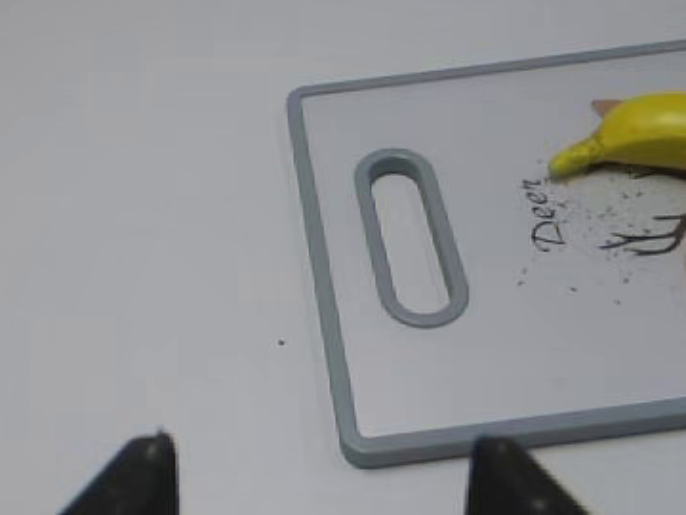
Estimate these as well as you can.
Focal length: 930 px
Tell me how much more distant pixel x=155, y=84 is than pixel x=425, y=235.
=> About 8.4 cm.
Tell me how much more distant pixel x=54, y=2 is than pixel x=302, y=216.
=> About 12.7 cm.
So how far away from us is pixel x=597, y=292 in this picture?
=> About 42.4 cm.
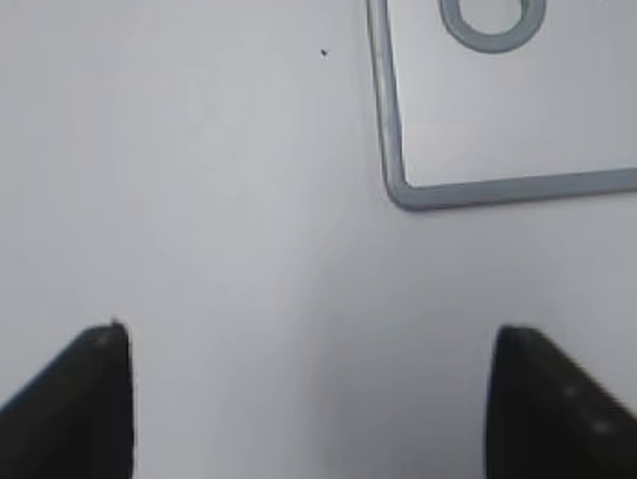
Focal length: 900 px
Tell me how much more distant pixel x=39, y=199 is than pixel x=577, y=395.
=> About 26.2 cm.
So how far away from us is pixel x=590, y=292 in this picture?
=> About 34.6 cm.
